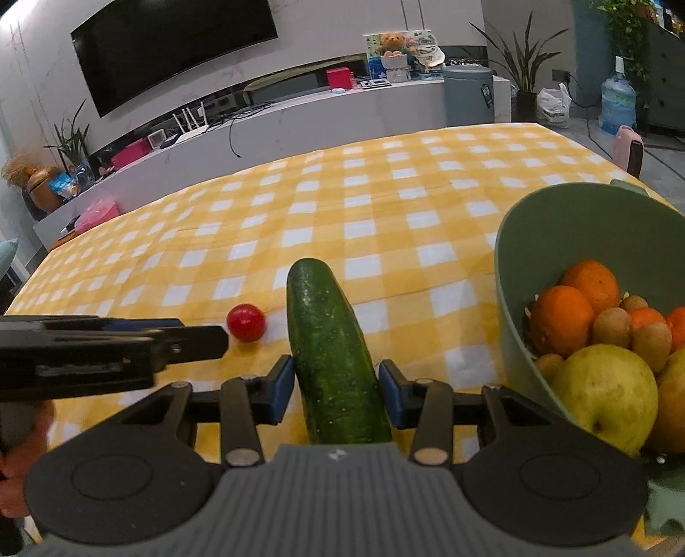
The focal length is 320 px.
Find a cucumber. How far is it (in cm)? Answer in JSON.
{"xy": [343, 407], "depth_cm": 11.9}
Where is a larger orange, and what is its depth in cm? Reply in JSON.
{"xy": [562, 316], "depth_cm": 14.7}
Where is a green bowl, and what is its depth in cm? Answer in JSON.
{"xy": [562, 225], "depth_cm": 17.2}
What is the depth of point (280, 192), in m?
0.413
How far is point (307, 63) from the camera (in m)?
1.495
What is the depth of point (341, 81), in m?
1.476
